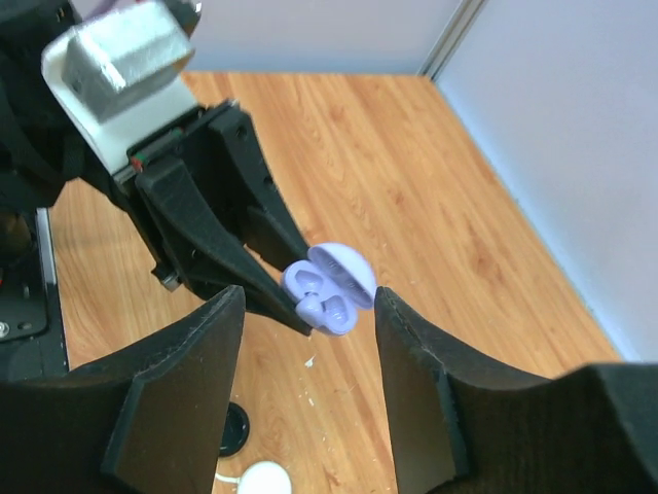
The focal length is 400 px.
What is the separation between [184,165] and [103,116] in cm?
3.8

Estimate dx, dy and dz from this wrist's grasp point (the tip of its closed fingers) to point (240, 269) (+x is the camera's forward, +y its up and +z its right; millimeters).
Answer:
(63, 6, -39)

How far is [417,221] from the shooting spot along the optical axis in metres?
0.619

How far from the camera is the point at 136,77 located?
14.9cm

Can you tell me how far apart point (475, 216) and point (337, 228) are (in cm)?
26.2

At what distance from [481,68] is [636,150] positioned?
0.323 meters

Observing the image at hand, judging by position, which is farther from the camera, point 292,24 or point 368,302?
point 292,24

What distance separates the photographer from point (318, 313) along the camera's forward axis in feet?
0.708

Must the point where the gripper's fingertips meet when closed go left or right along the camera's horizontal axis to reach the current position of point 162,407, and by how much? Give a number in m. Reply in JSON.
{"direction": "left", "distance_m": 0.025}

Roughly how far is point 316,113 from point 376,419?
47.9 centimetres

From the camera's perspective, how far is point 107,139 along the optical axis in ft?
0.597

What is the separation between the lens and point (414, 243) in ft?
1.950

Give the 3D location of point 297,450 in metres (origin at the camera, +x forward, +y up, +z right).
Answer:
(0.399, -0.206, -0.028)

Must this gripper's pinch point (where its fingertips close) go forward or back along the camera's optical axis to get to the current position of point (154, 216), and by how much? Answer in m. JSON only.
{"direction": "forward", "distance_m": 0.046}

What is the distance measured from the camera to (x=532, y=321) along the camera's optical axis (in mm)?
592

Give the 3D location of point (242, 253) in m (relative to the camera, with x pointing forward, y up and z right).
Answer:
(0.214, -0.005, -0.045)

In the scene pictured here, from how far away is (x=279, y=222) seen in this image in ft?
0.748

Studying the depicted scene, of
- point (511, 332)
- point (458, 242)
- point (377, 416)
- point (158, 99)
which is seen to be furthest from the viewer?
point (458, 242)

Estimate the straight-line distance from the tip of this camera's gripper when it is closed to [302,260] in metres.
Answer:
0.084

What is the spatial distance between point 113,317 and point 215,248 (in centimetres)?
26.6

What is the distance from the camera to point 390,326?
11.6cm

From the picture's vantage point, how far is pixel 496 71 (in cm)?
74.9

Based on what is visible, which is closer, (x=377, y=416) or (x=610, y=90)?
(x=377, y=416)

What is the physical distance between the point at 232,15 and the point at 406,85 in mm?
368

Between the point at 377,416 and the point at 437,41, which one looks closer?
the point at 377,416

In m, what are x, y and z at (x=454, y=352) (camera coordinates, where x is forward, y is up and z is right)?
(0.086, -0.023, 0.028)

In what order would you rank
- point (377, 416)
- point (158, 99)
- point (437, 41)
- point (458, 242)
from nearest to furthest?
point (158, 99), point (377, 416), point (458, 242), point (437, 41)
